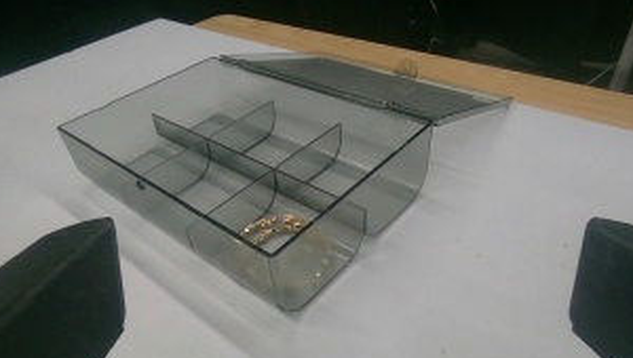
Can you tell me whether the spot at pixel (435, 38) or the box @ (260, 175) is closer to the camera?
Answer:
the box @ (260, 175)
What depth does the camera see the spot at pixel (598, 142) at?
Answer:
about 302 mm
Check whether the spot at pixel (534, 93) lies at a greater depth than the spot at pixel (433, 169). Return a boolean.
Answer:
true
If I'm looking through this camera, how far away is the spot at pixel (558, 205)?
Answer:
about 256 mm
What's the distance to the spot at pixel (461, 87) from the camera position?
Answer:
about 367 mm
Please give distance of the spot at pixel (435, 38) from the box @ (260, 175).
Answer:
about 1831 mm
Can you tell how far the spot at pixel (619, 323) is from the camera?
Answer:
about 76 mm
